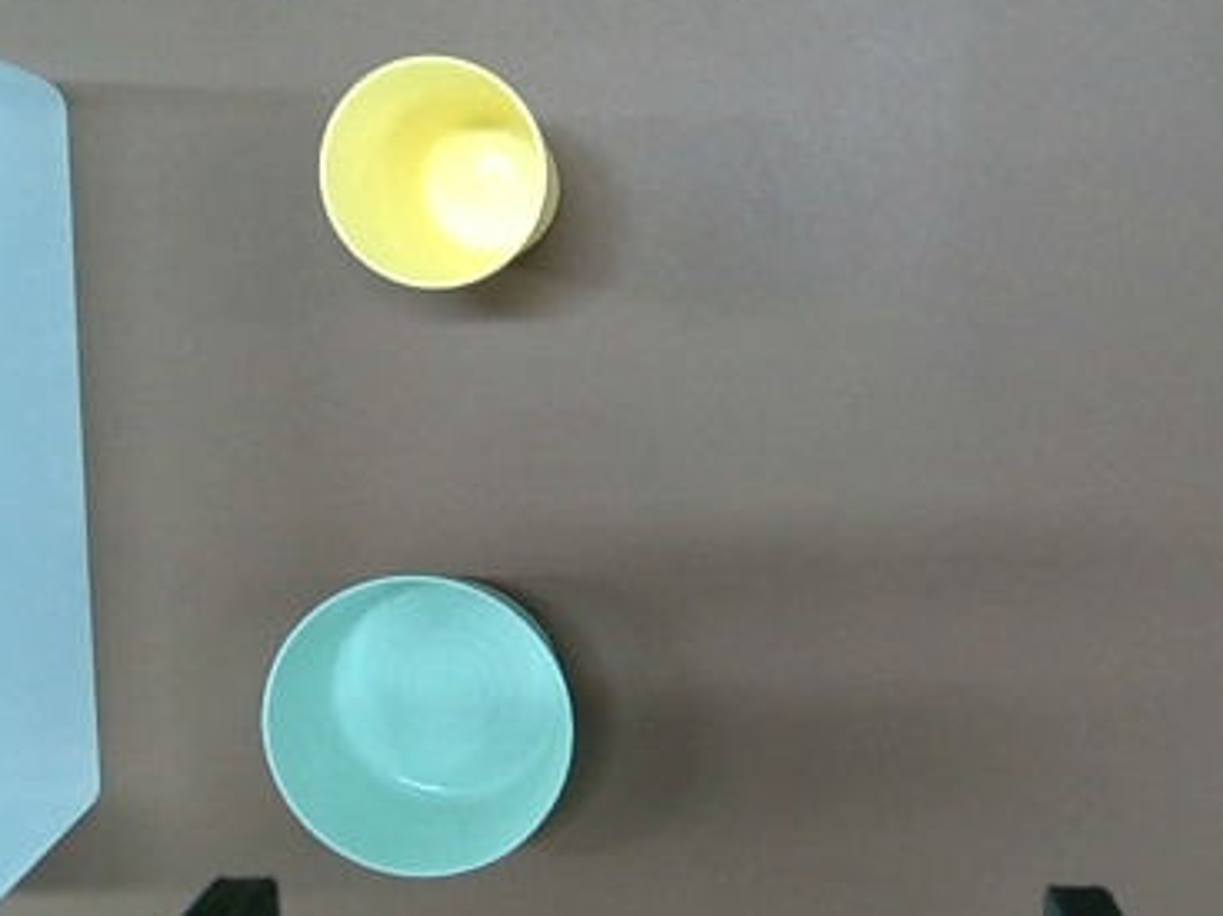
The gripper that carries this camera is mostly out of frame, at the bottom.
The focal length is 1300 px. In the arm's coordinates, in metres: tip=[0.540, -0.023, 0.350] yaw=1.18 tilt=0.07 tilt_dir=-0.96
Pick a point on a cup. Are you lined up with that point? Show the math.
Cup: pixel (434, 171)
Spot straight below the gripper: (757, 442)
Gap right in the picture ≈ -0.122 m
Gap up in the picture ≈ 0.111 m
Picture right, in the arm's axes = (cos(yaw), sin(yaw)) = (cos(1.18), sin(1.18)) = (0.381, 0.925)
Picture up, in the arm's axes = (-sin(yaw), cos(yaw)) = (-0.925, 0.381)
Move = gap right * picture right + gap up * picture up = -0.122 * (0.381, 0.925) + 0.111 * (-0.925, 0.381) = (-0.149, -0.071) m
Target = tip + move = (0.540, -0.023) + (-0.149, -0.071) = (0.391, -0.094) m
Distance to move = sqrt((-0.149)^2 + (-0.071)^2) = 0.165 m
Lined up (within 0.02 m)? 0.165 >= 0.02, so no
